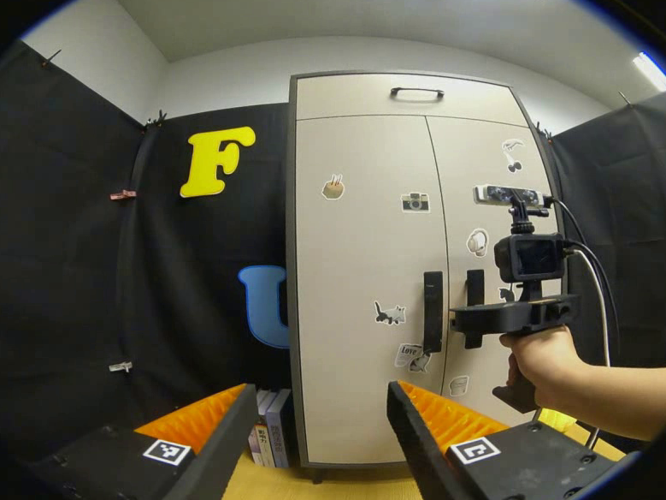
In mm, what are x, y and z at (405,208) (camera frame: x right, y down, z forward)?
(122, -79, 444)

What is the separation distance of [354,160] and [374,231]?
0.491ft

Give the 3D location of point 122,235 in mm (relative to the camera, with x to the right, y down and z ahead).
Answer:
(-729, -64, 748)

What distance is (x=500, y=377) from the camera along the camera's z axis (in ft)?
1.327

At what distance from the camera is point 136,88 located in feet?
3.024

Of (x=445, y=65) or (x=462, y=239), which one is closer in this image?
(x=462, y=239)

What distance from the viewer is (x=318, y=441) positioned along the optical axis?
0.433 metres

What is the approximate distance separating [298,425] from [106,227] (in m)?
0.876

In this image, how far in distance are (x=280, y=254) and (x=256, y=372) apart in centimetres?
45.8

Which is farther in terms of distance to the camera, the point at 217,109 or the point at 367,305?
the point at 217,109

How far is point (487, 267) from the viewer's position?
418mm

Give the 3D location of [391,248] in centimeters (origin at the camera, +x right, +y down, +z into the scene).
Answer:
(9.6, -0.3, 43.8)

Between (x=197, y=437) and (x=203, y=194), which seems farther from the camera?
(x=203, y=194)

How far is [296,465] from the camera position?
0.537 metres

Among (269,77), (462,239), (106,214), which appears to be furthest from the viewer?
(269,77)

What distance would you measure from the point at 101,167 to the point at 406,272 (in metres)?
0.998

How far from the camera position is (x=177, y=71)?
1211 millimetres

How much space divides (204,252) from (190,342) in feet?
1.180

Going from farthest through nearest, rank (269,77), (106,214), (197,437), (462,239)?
(269,77), (106,214), (462,239), (197,437)

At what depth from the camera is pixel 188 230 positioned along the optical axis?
2.730 ft

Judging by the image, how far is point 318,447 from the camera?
0.433 meters

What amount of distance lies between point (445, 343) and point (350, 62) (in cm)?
166.3

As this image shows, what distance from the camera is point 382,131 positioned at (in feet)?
1.531
